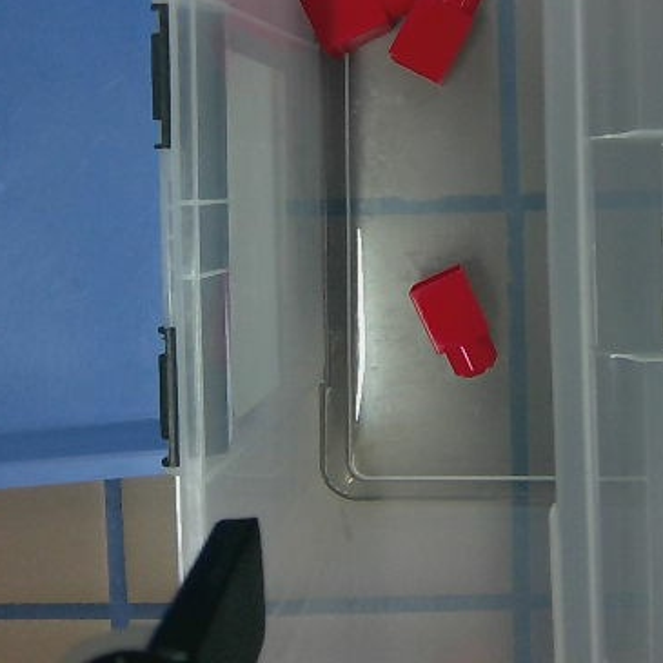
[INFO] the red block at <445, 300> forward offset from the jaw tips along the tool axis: 283 millimeters.
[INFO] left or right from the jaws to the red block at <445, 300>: Left.
